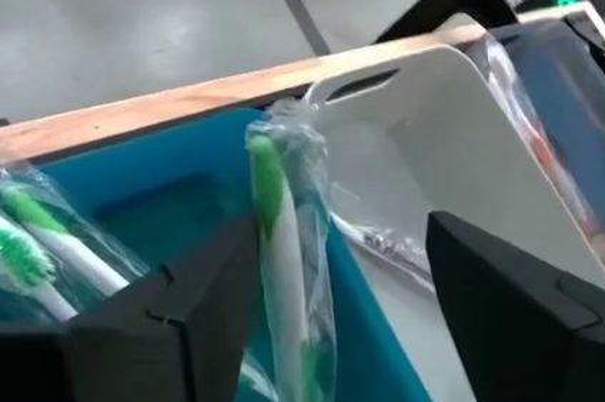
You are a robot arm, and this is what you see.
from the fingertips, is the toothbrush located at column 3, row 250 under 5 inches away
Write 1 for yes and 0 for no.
1
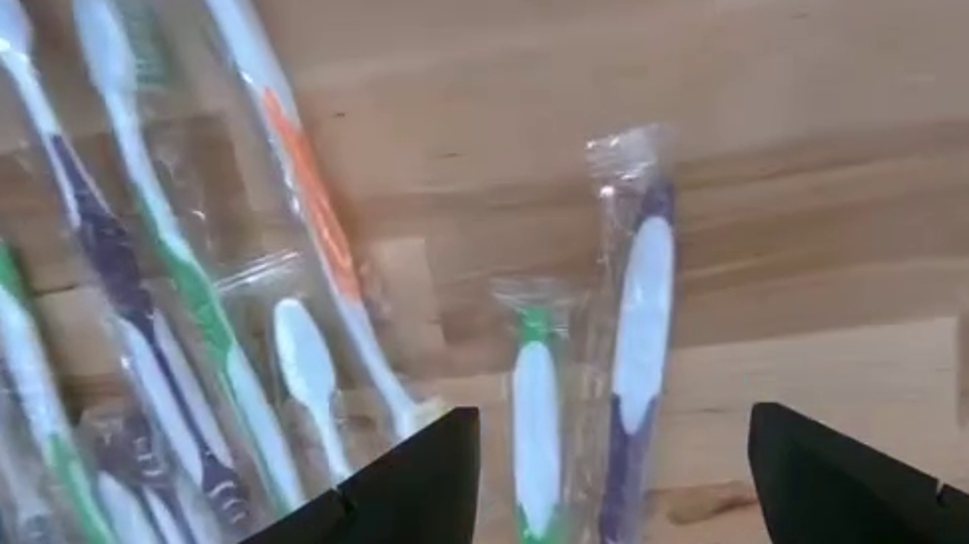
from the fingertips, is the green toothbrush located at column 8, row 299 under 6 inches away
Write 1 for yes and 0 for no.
0
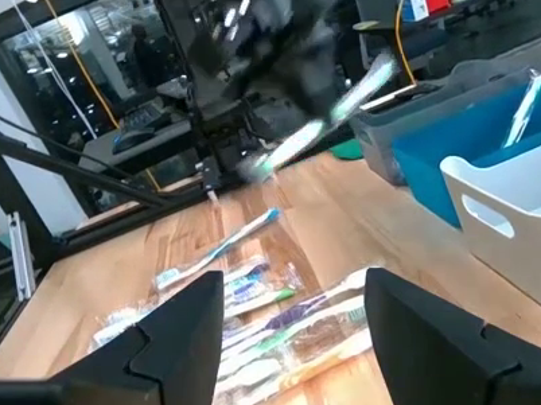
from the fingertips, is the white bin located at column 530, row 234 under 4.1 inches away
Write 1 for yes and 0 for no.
0
